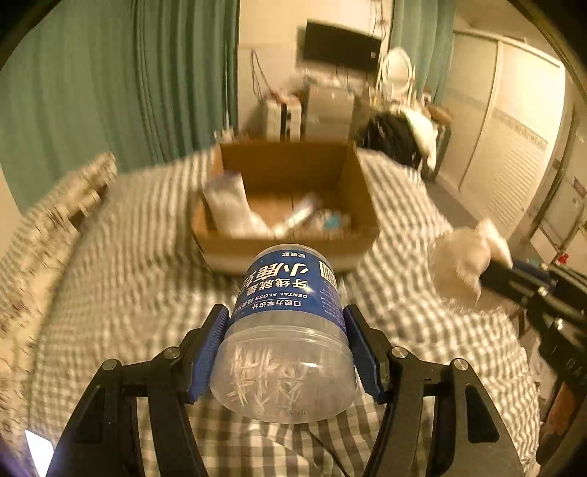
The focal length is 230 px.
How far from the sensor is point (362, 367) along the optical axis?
75 millimetres

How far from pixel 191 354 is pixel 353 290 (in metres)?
0.266

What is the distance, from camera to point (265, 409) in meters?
0.075

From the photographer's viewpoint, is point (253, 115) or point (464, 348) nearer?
point (464, 348)

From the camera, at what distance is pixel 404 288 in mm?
265

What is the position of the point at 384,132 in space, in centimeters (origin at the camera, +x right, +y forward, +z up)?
(53.6, 101.6, 64.2)

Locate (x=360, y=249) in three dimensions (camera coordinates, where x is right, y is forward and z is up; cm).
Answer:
(9.1, 26.3, 0.2)

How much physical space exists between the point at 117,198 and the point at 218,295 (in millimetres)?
400

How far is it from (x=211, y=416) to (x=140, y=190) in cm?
38.9

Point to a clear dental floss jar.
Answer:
(290, 323)

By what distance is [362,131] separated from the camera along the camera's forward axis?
1134 mm

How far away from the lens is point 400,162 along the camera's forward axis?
3.494 feet

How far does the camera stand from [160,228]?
31.9 cm

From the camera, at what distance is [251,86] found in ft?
5.228

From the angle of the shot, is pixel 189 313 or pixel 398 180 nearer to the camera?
pixel 189 313

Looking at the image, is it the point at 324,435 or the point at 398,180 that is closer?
the point at 324,435

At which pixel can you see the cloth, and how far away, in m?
(462, 261), 0.107 m

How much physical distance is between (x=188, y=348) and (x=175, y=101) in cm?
224.2

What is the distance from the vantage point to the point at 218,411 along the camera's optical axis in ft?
0.481
